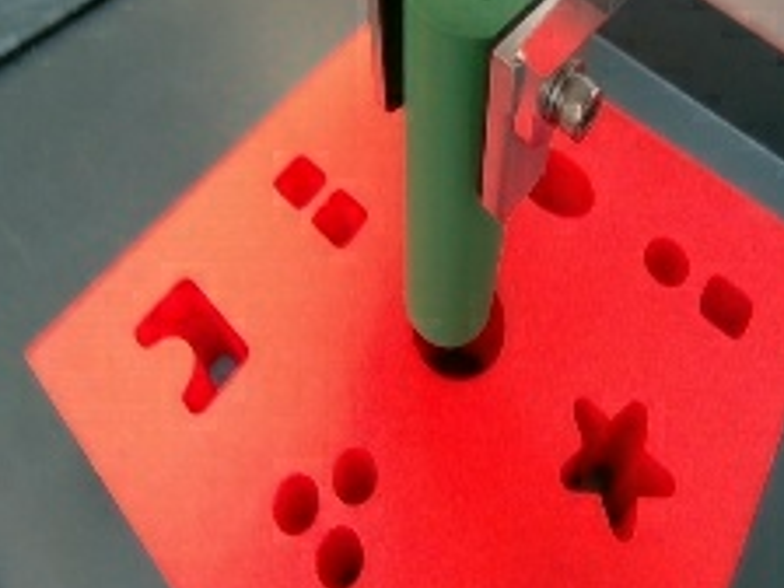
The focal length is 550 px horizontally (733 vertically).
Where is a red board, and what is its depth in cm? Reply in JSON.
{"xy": [250, 386], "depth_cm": 19.8}
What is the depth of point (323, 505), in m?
0.179
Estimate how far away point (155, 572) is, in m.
0.216
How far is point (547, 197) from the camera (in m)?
0.265
